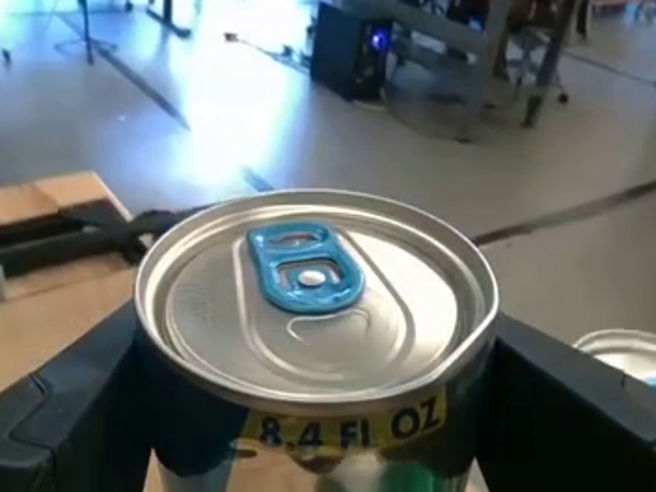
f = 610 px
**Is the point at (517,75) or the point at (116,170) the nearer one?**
the point at (116,170)

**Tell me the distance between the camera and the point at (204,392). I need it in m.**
0.07 m

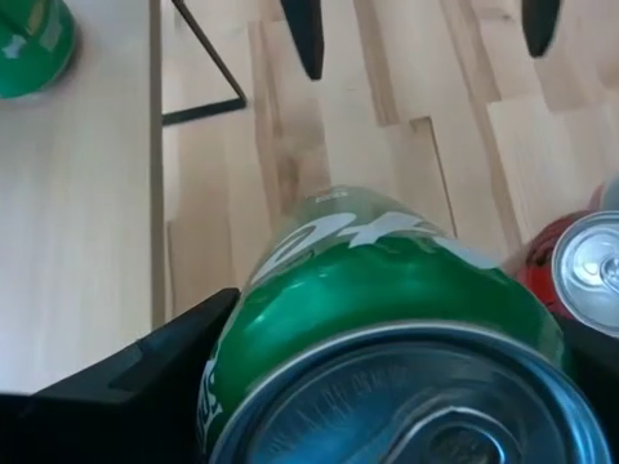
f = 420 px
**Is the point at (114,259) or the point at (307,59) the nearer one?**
the point at (307,59)

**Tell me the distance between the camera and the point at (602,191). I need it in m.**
0.25 m

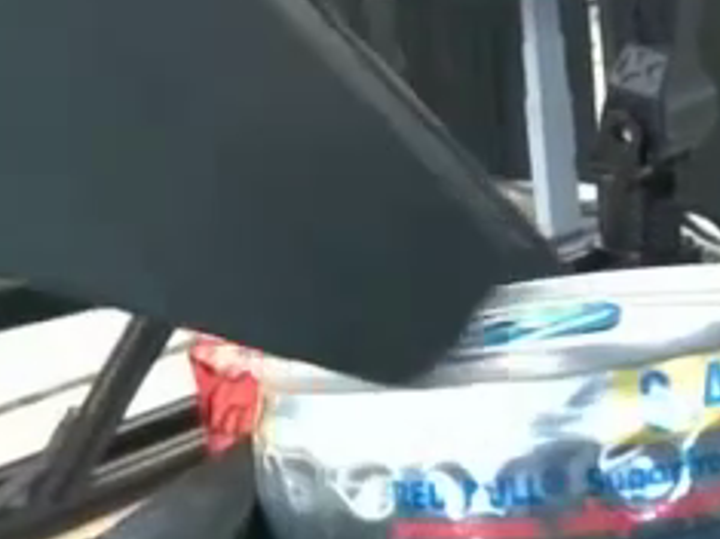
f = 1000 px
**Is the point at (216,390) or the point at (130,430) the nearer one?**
the point at (216,390)

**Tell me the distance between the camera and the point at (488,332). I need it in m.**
0.07 m

